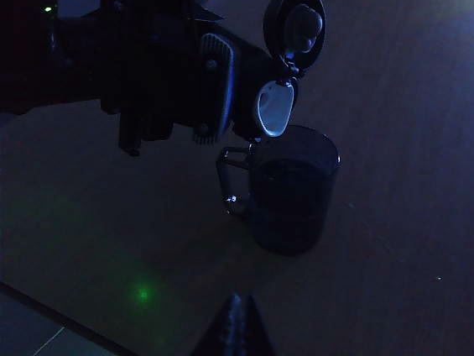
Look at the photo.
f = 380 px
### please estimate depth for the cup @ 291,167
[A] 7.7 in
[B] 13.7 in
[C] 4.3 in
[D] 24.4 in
[B] 13.7 in

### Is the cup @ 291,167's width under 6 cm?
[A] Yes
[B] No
[B] No

